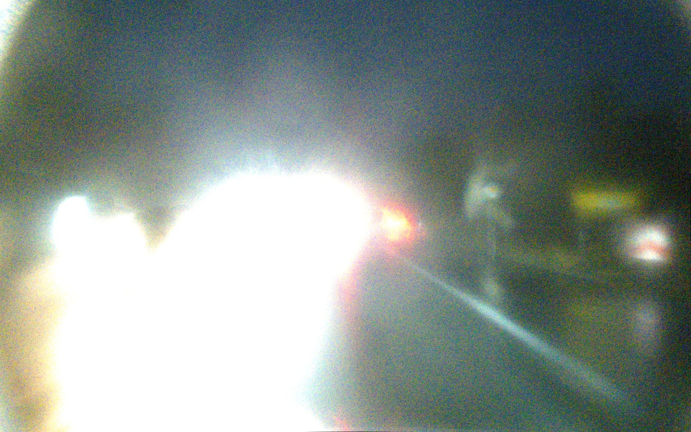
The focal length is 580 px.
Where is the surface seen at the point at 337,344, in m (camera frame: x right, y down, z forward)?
(-0.17, 1.52, 7.03)

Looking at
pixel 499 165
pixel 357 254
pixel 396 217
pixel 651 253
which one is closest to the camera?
pixel 651 253

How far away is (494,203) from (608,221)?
28.9 feet

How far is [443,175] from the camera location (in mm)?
27526

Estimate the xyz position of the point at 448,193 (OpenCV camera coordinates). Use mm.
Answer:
(4557, -851, 27318)

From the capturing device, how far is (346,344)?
7016mm

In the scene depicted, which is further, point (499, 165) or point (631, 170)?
point (499, 165)

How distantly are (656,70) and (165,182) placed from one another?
48.2 feet

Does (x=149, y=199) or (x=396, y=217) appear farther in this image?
(x=396, y=217)

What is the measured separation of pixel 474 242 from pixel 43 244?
18.1m

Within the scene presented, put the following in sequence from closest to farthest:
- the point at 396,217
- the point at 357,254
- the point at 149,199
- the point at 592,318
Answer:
the point at 149,199
the point at 592,318
the point at 357,254
the point at 396,217

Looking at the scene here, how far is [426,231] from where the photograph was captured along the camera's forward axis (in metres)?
54.7

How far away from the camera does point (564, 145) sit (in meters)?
18.5

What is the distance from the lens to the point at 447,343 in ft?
23.1

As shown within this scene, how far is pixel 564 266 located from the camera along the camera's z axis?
18.5 metres

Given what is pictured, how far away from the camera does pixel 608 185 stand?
18.3 meters

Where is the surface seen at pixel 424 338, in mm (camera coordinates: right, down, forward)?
(905, 1496, 7222)

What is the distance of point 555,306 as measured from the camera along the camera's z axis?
18.4 m

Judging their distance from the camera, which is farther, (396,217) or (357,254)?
(396,217)

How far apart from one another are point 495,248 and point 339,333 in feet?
67.4

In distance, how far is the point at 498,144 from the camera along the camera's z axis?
26853mm

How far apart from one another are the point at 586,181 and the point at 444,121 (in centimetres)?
974

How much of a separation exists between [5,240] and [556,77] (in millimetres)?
21434
